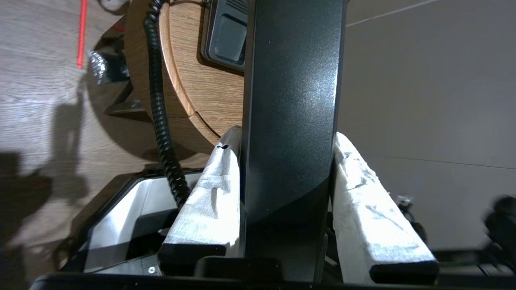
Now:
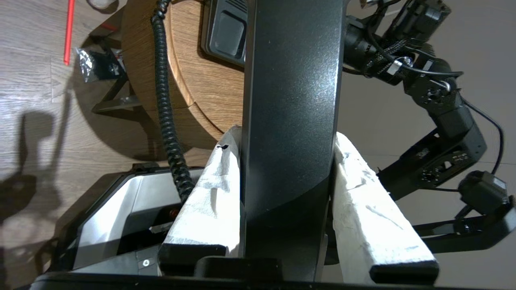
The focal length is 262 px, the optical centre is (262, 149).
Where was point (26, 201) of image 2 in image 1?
[43, 200]
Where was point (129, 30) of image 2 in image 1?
[130, 36]
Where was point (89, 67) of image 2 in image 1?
[101, 69]
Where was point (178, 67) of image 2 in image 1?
[177, 75]
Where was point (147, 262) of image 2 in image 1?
[153, 269]
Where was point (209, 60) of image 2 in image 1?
[210, 66]
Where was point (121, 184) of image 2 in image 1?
[132, 186]
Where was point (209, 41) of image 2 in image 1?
[208, 46]
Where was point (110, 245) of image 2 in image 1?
[119, 248]
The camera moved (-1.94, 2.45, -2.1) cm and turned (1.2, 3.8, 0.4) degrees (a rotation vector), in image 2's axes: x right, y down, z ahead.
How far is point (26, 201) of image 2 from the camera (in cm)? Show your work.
In image 1: (43, 200)
Lens distortion: too large to triangulate
Depth ≈ 69.7 cm
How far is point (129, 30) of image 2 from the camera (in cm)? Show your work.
In image 1: (130, 36)
Lens distortion: small
With the camera's turn undone = (130, 36) rotated by (-1.2, -3.8, -0.4) degrees = (108, 39)
Shift in x = 108 - 129 = -21 px
Pixels from centre = 108 - 262 = -154 px
Depth = (focal length * move right - pixels from centre * move ahead) / shift = (262 * (-1.94) - (-154) * (-2.1)) / (-21) = (-508.28 - 323.4) / (-21) = -831.68 / (-21) = 39.6 cm
